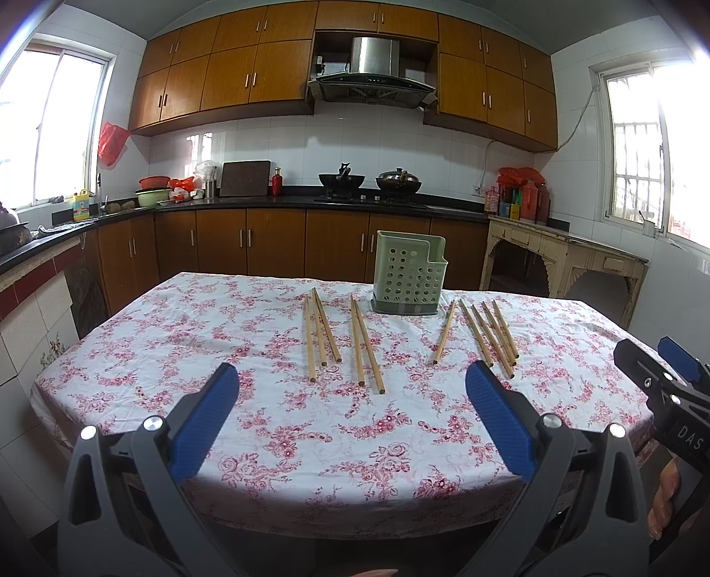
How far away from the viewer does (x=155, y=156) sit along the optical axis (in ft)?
6.039

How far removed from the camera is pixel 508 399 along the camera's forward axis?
0.082 m

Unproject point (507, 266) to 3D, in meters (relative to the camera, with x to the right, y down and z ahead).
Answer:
(1.050, -0.158, 1.654)

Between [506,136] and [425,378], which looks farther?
[506,136]

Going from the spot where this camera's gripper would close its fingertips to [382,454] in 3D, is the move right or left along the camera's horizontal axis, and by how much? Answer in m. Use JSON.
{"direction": "right", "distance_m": 0.026}

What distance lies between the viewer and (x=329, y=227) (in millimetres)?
1587

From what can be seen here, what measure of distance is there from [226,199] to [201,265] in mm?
508

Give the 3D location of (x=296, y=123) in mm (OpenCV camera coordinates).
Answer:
(-456, -1322, 1844)

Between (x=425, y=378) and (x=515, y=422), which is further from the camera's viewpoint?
(x=425, y=378)

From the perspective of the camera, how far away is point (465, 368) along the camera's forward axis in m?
0.346

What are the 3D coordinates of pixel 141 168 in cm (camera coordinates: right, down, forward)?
(-197.4, -112.6, 176.9)

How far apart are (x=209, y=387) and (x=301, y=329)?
0.332 meters

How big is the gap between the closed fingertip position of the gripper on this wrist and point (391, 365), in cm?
23.4

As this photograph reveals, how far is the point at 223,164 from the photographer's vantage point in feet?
6.200

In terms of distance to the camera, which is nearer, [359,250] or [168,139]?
[359,250]

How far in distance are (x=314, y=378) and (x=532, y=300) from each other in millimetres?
631

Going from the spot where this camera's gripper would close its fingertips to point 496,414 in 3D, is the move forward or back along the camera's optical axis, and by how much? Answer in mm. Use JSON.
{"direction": "back", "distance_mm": 46}

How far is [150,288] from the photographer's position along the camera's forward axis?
1.555 meters

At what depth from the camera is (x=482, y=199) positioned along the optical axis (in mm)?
2067

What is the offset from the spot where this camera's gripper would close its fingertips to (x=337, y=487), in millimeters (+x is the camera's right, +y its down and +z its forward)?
(-13, 124, 46)

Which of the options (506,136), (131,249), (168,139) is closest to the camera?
(131,249)

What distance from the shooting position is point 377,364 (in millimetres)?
345

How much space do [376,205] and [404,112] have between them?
0.997 m

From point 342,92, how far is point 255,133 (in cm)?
78.0

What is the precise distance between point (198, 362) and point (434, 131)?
226.2 centimetres

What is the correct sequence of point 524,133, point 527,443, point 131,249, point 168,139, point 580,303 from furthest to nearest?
1. point 168,139
2. point 524,133
3. point 131,249
4. point 580,303
5. point 527,443

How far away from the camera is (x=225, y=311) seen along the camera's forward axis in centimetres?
45.1
